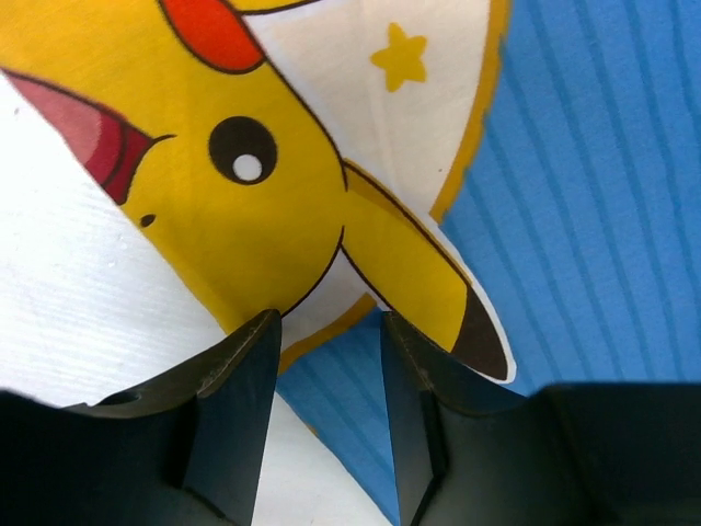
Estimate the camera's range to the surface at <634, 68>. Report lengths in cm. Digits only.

12.6

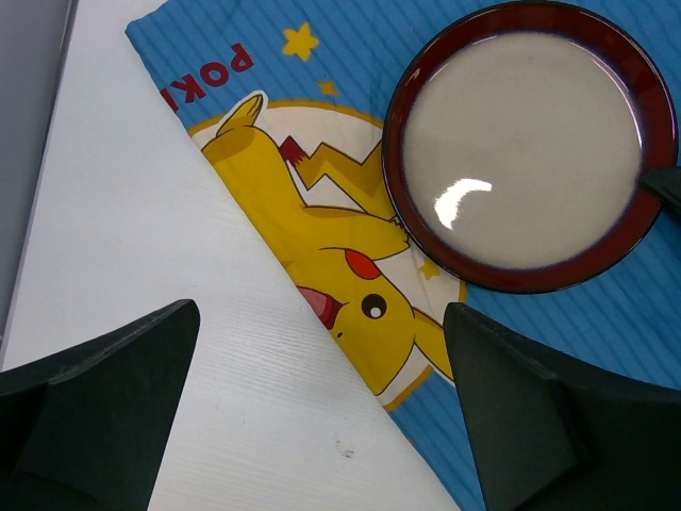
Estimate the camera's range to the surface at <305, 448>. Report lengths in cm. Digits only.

32.4

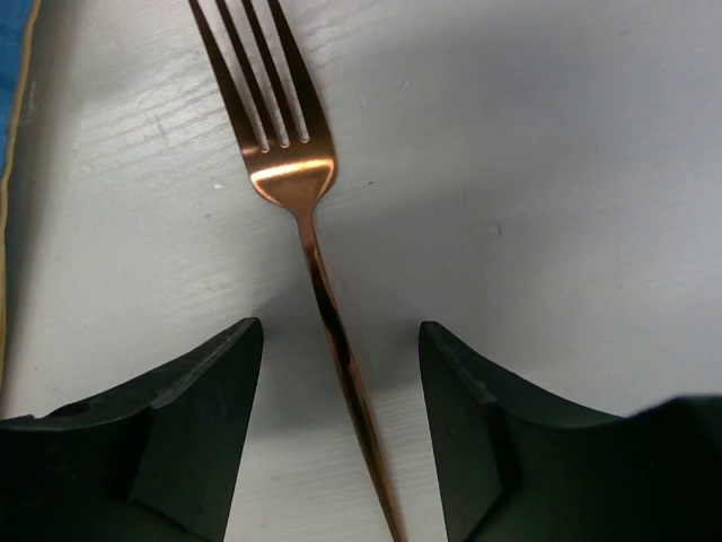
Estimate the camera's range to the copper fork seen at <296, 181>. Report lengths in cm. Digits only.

12.9

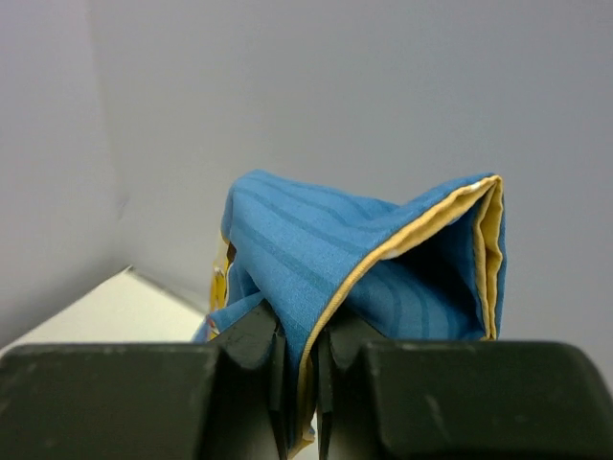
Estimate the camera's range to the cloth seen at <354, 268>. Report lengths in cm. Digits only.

9.0

